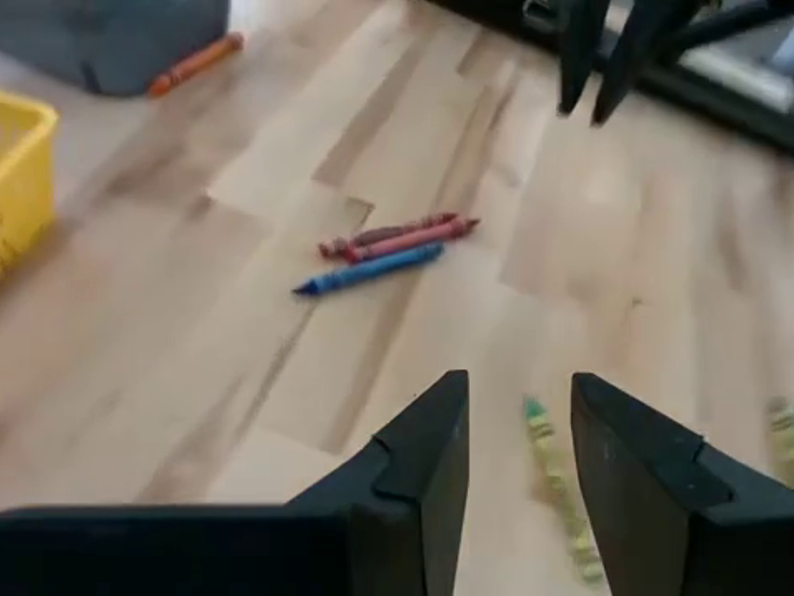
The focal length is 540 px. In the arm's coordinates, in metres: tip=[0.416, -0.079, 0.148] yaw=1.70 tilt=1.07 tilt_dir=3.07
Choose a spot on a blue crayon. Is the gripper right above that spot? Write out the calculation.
Blue crayon: pixel (327, 282)
Where the gripper would land: (377, 567)
Gap right in the picture: about -0.044 m
Gap up in the picture: about 0.134 m
Picture right, in the arm's axes = (cos(yaw), sin(yaw)) = (cos(1.70), sin(1.70)) = (-0.129, 0.992)
Picture up, in the arm's axes = (-sin(yaw), cos(yaw)) = (-0.992, -0.129)
Move = gap right * picture right + gap up * picture up = -0.044 * (-0.129, 0.992) + 0.134 * (-0.992, -0.129) = (-0.127, -0.061) m
Goal = tip + move = (0.416, -0.079) + (-0.127, -0.061) = (0.289, -0.140) m
Distance to move = sqrt((-0.127)^2 + (-0.061)^2) = 0.141 m
Lined up (within 0.02 m)? 0.141 >= 0.02, so no
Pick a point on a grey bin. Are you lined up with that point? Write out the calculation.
Grey bin: pixel (105, 40)
Where the gripper would land: (377, 567)
Gap right in the picture: about -0.187 m
Gap up in the picture: about 0.242 m
Picture right, in the arm's axes = (cos(yaw), sin(yaw)) = (cos(1.70), sin(1.70)) = (-0.129, 0.992)
Picture up, in the arm's axes = (-sin(yaw), cos(yaw)) = (-0.992, -0.129)
Move = gap right * picture right + gap up * picture up = -0.187 * (-0.129, 0.992) + 0.242 * (-0.992, -0.129) = (-0.216, -0.217) m
Goal = tip + move = (0.416, -0.079) + (-0.216, -0.217) = (0.200, -0.296) m
Distance to move = sqrt((-0.216)^2 + (-0.217)^2) = 0.306 m
Lined up (within 0.02 m)? 0.306 >= 0.02, so no
